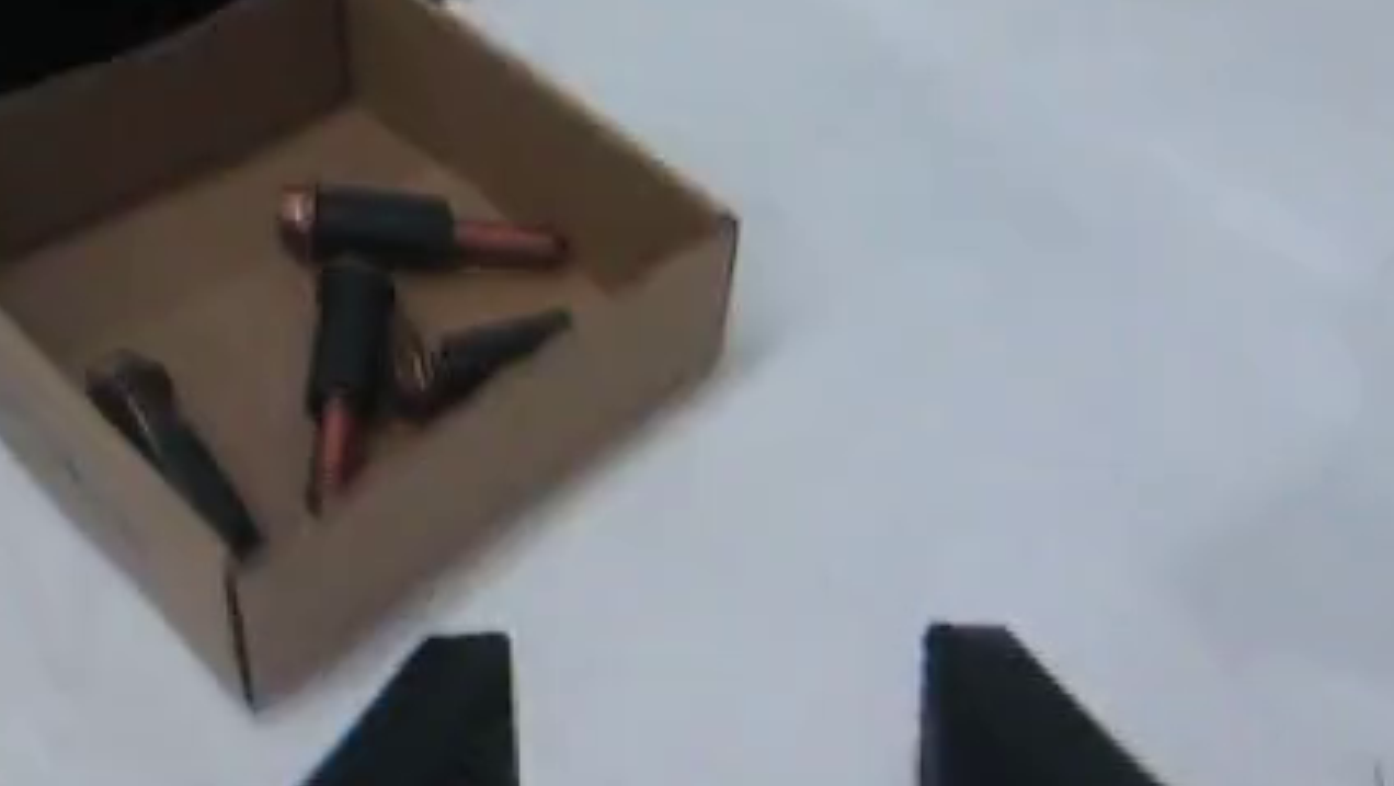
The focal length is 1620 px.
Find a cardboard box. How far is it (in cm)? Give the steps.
Pixel: (73, 221)
Opposite edges: (24, 459), (532, 69)
Size in pixels = sqrt((532 - 24)**2 + (459 - 69)**2) = 640 px
Real size ~ 15.7 cm
Distance from the camera = focal length * real size / size in pixels = 1620 * 15.7 / 640 = 39.7 cm
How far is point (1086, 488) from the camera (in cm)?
41.7
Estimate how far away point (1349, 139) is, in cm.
53.4
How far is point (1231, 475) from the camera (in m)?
0.426
